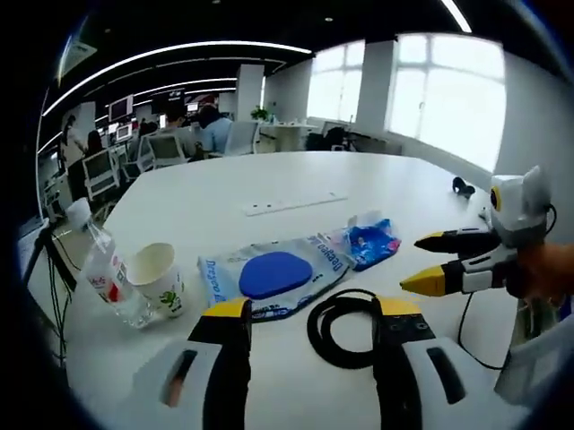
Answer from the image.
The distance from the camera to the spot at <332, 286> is 27.2 centimetres.
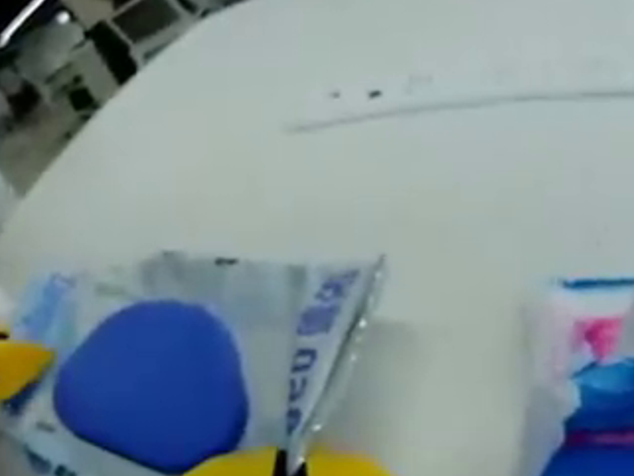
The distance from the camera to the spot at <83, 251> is 29.6 centimetres.
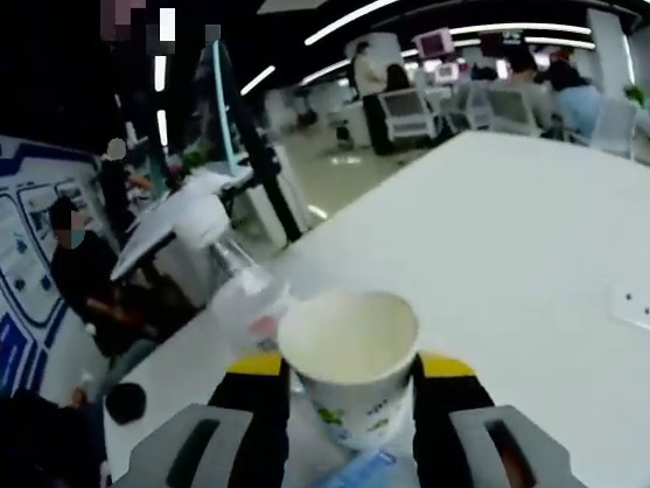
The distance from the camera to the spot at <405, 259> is 29.3 centimetres.
